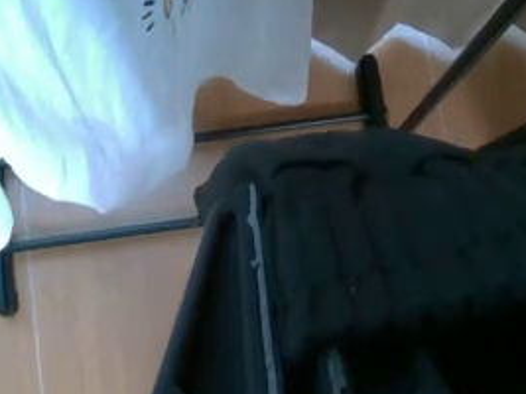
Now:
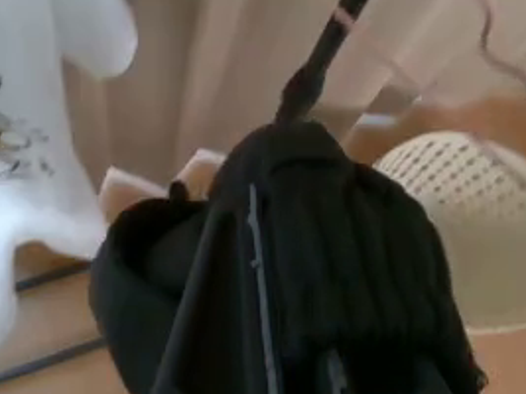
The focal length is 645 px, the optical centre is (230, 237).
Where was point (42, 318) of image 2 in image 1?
[203, 177]
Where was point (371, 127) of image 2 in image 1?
out of view
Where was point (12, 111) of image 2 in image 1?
out of view
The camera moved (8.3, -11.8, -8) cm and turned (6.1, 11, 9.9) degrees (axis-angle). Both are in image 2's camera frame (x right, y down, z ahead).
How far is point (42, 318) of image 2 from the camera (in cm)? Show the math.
In image 1: (203, 177)
Lens distortion: small
With the camera's turn undone = (203, 177) rotated by (-6.1, -11, -9.9) degrees = (73, 262)
Shift in y = 262 - 318 = -56 px
Pixels from centre = 262 - 237 = 25 px
Depth = (focal length × move down - pixels from centre × move ahead) / shift = (645 × (-11.8) - 25 × (-8)) / (-56) = (-7611 - (-200)) / (-56) = -7411 / (-56) = 132.3 cm
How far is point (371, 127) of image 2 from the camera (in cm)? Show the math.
In image 1: out of view, so can't triangulate
Depth ≈ 155.6 cm
